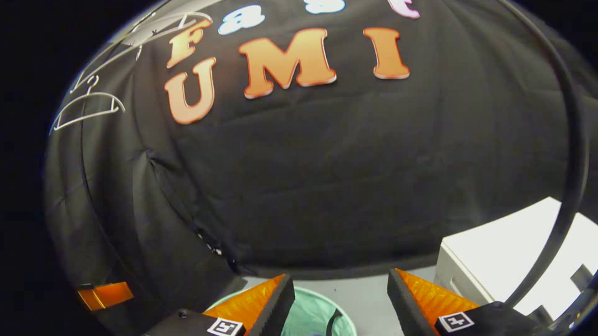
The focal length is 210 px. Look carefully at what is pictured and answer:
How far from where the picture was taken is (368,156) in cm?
75.6

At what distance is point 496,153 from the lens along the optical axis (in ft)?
2.018

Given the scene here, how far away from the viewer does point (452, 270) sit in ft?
1.014

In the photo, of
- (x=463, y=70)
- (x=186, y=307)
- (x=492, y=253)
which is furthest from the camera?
(x=186, y=307)

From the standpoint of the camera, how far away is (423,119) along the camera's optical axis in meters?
0.661

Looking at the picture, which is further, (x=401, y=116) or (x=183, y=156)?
(x=183, y=156)

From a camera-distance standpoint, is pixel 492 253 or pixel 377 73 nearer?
pixel 492 253

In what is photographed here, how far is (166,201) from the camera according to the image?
34.77 inches

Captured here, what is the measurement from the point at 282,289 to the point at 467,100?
3.133 ft

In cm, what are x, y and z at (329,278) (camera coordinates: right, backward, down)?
(17.4, -110.8, 81.0)

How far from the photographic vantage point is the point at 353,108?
70.3 centimetres

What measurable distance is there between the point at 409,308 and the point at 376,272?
1.248 m

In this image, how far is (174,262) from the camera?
793mm

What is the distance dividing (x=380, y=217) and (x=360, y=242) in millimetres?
201

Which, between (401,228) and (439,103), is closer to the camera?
(439,103)

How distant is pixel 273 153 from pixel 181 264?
82.9 cm

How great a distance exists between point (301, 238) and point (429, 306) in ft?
3.163

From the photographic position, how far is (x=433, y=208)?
793mm

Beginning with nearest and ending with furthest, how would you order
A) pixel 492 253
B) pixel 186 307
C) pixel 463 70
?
pixel 492 253, pixel 463 70, pixel 186 307

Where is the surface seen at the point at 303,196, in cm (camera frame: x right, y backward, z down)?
(2.1, -86.6, 13.8)

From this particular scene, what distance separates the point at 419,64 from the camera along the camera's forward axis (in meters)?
0.594

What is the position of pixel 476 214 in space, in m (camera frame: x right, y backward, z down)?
(0.962, -0.752, 0.260)

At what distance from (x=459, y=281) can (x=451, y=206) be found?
645mm
